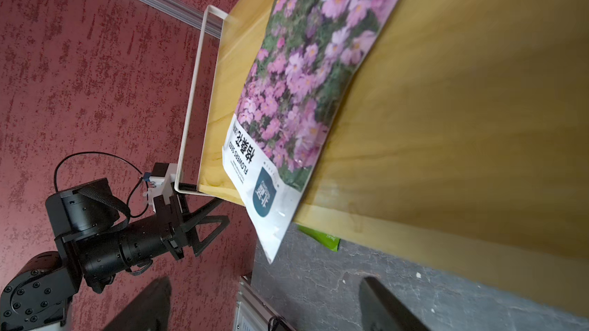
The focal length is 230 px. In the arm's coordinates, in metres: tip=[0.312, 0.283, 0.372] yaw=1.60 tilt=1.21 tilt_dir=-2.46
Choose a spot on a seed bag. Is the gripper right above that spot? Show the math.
Seed bag: at (307, 74)
Spot straight below the gripper: (303, 289)
Gap right in the picture ≈ 0.022 m
Gap up in the picture ≈ 0.092 m
Picture right, in the arm's axes = (cos(yaw), sin(yaw)) = (cos(1.60), sin(1.60)) = (-0.029, 1.000)
Picture up, in the arm's axes = (-sin(yaw), cos(yaw)) = (-1.000, -0.029)
Move = gap right · picture right + gap up · picture up = 0.022 · (-0.029, 1.000) + 0.092 · (-1.000, -0.029) = (-0.093, 0.019) m
Target = tip + move = (0.312, 0.283) + (-0.093, 0.019) = (0.219, 0.302) m
Length of the move = √((-0.093)² + 0.019²) = 0.095 m
Lined up (within 0.02 m)? 0.095 ≥ 0.02, so no
